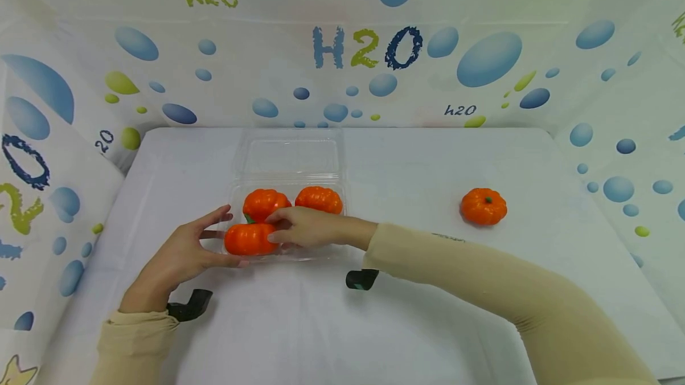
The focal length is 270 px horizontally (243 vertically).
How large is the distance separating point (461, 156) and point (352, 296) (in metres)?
0.440

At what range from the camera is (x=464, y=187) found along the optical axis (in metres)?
0.606

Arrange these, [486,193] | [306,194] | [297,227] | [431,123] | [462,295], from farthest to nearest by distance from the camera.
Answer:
[431,123], [486,193], [306,194], [297,227], [462,295]

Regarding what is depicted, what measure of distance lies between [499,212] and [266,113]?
545mm

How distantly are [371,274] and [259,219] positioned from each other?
21.6 centimetres

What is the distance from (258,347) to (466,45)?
2.222 ft

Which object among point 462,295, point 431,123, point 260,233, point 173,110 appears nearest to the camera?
point 462,295

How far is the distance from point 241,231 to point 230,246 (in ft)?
0.099

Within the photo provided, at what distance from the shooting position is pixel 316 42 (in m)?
0.472

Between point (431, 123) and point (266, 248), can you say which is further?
point (431, 123)

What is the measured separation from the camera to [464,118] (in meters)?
0.690

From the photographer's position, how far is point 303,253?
18.94 inches

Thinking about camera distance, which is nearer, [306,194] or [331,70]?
[306,194]

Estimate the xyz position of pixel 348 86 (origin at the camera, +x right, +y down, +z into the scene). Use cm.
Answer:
(1.3, -24.6, 56.8)

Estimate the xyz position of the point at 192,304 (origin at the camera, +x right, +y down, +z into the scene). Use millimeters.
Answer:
(-203, 169, 376)

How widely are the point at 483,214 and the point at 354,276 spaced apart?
0.984 ft

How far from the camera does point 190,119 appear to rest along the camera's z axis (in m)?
0.627

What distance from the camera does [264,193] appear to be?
18.32 inches

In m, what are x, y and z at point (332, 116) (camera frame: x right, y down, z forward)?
(-0.024, -0.198, 0.639)

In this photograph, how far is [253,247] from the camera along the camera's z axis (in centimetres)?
41.4

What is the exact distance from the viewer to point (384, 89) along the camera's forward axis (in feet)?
1.896

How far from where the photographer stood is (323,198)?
46.4cm

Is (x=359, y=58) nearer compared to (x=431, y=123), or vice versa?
(x=359, y=58)
